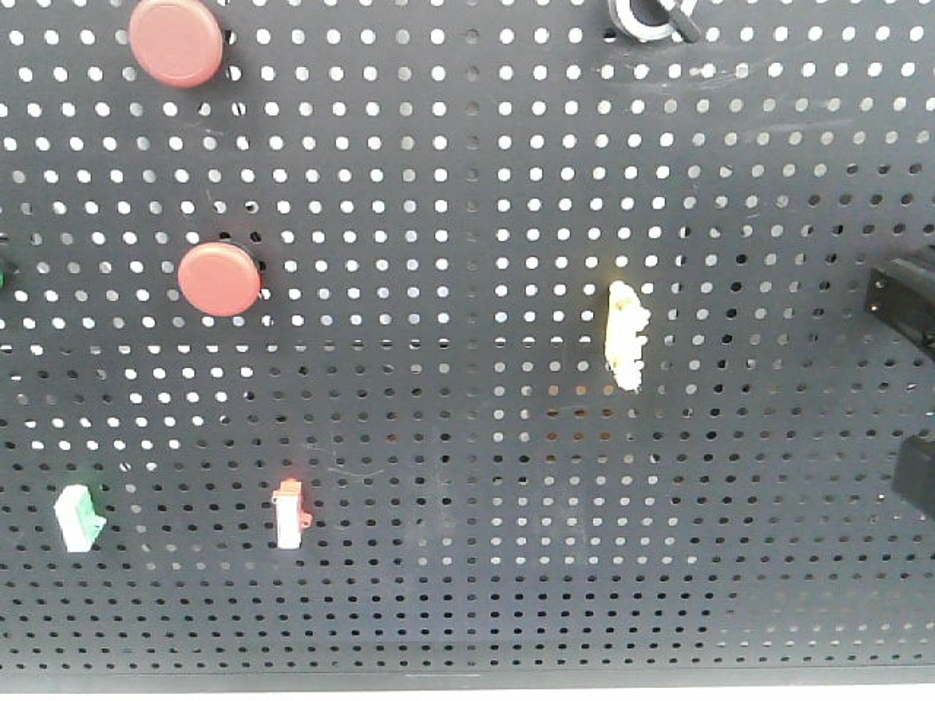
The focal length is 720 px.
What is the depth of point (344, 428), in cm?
42.2
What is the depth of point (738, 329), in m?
0.403
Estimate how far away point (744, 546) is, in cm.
46.6
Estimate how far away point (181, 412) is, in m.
0.415
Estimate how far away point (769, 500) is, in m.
0.450
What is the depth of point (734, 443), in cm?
43.4
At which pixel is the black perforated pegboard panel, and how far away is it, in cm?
(441, 206), 36.5 cm
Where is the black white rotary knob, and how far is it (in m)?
(636, 28), 0.320 m
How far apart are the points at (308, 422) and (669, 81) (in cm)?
26.5
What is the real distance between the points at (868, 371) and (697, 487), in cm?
11.9
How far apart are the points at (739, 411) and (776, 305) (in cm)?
6.7
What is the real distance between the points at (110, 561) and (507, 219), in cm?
33.8
